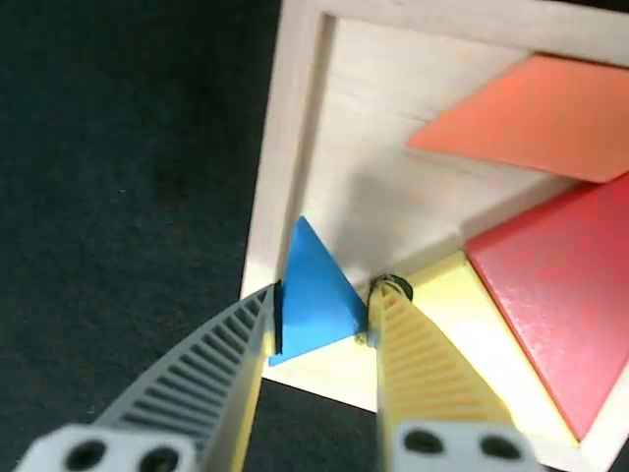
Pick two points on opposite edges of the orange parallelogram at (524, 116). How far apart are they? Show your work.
Physical size ≈ 2.5 cm
Opposite edges: (516, 165), (536, 55)
Apparent size = sqrt((536 - 516)^2 + (165 - 55)^2) = 112 px
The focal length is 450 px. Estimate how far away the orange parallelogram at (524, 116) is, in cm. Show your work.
Distance from the camera = focal length * physical size / apparent size = 450 * 2.5 / 112 = 10.0 cm
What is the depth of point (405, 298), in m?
0.117
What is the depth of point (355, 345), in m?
0.137
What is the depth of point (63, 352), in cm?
17.0
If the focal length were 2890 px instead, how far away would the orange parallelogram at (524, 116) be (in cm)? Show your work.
Distance from the camera = focal length * physical size / apparent size = 2890 * 2.5 / 112 = 64.5 cm
